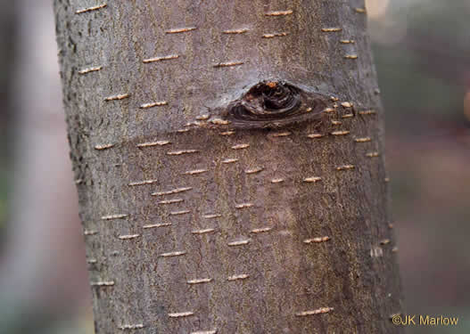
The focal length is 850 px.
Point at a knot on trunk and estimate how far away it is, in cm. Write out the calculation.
Pixel: (274, 106)
Opposite edges: (223, 112), (326, 100)
Size in the image = sqrt((326 - 223)**2 + (112 - 100)**2) = 104 px
Real size ~ 4.0 cm
Distance from the camera = focal length * real size / size in the image = 850 * 4.0 / 104 = 32.7 cm
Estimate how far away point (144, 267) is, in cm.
34.0
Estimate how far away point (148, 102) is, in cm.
33.6
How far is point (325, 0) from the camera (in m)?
0.346
